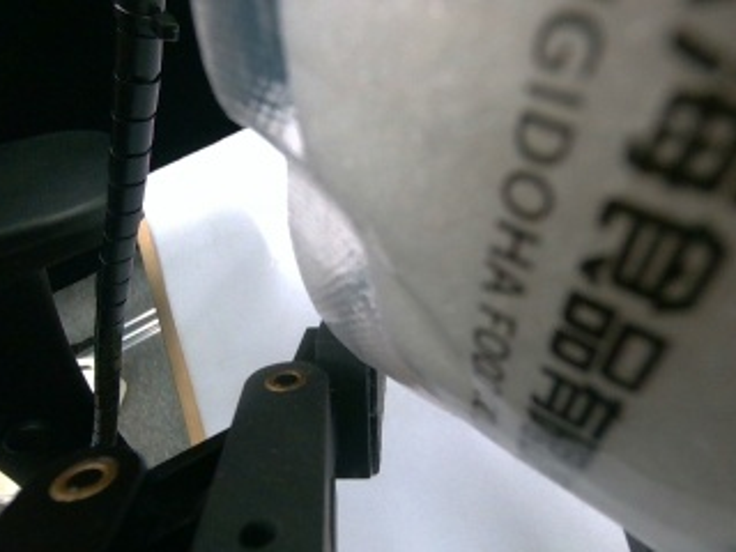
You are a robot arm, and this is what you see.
From the camera's viewpoint, the farther of point [5, 362] and point [212, 148] is point [212, 148].
Point [224, 362] sits 25.6 centimeters from the camera.
Point [281, 332] sits 25.7 centimeters from the camera.
In this image, the depth of point [495, 502] is roughly 17.8 centimeters.
The distance from the camera to point [100, 192] is 21.7 centimeters.
Point [224, 362] lies at a distance from point [212, 148] of about 19.0 centimeters.
The scene depth at point [10, 300] is 24.3 centimeters.
